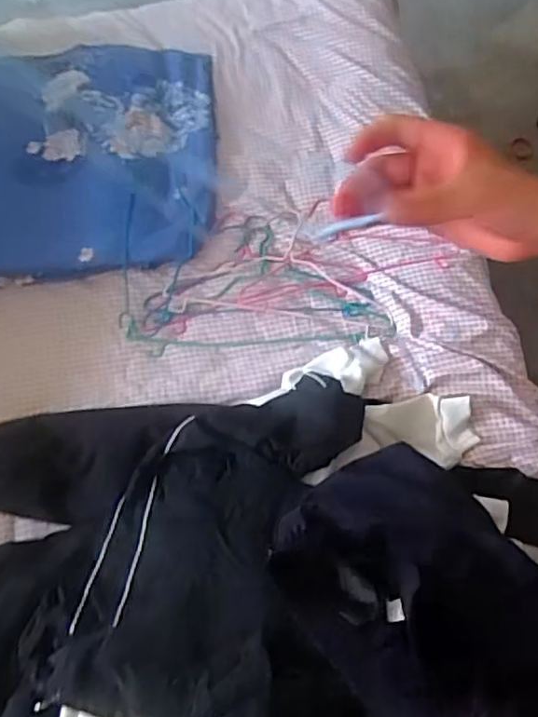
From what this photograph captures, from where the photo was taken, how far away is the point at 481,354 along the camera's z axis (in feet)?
3.15

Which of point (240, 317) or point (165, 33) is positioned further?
point (165, 33)

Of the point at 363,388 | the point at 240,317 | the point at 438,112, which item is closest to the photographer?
the point at 363,388

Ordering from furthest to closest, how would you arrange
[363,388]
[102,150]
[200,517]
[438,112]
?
[438,112] > [102,150] > [363,388] > [200,517]

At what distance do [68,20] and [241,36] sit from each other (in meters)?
0.35

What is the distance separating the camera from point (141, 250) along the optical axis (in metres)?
1.13

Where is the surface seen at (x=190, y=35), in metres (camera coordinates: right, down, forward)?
(-0.138, -0.671, 1.301)

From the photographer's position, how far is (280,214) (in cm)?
114.4

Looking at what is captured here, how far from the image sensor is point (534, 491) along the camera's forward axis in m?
0.86

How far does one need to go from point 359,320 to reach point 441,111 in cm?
95.9

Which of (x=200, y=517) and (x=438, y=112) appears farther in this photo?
(x=438, y=112)

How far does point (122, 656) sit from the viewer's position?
787 mm

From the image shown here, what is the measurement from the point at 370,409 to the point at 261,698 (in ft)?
1.35

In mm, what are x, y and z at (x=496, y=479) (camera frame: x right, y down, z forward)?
(352, 181, 859)

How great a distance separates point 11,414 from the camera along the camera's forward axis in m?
1.05

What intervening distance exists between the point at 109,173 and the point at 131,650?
0.81 m

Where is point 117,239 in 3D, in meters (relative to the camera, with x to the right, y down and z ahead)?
(-0.243, -0.212, 1.139)

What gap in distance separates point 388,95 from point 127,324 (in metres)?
0.68

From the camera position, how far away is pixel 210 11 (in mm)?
1319

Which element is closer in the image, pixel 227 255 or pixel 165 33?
pixel 227 255

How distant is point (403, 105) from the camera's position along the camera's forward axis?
1.21 metres

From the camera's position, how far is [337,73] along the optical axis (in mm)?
1232

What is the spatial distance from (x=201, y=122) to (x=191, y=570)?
82.9 cm
